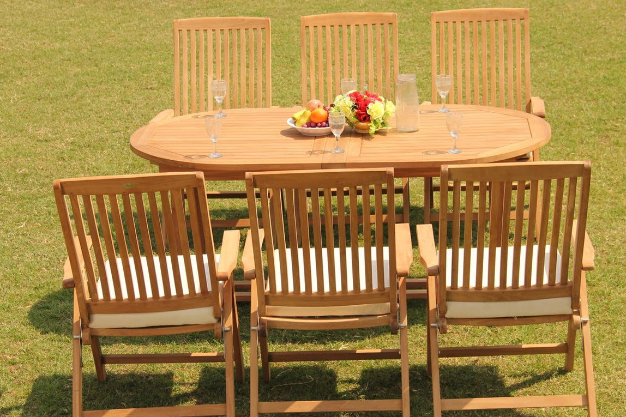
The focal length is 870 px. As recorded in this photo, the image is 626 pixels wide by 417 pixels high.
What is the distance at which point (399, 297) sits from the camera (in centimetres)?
379

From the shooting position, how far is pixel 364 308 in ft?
12.2

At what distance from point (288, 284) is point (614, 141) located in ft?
15.2

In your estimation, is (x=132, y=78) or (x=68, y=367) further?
(x=132, y=78)

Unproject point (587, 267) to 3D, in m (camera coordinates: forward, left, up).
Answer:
(3.57, -1.14, -0.24)

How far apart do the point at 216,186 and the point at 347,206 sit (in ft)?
3.56

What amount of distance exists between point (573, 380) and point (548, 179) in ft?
4.38

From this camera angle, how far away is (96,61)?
10.7m

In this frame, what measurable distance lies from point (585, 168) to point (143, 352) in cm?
253

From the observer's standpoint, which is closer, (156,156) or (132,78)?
(156,156)

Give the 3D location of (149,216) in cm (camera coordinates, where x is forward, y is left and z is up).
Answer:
(671, 125, -6)

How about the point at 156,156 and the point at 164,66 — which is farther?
the point at 164,66

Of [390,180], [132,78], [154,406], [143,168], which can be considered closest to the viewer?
[390,180]

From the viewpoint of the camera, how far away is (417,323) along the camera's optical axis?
480cm

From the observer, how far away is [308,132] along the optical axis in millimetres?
5036

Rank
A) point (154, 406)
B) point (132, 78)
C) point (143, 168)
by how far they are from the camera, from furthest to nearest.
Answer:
point (132, 78) > point (143, 168) > point (154, 406)

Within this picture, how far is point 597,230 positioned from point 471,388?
2.03m

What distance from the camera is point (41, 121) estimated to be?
28.3 ft

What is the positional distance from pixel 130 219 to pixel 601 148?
492 cm

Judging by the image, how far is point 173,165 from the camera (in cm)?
473

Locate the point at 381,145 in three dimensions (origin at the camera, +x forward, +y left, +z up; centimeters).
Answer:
(479, -38, 35)

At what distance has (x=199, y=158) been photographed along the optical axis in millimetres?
4676

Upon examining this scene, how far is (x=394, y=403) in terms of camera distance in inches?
148
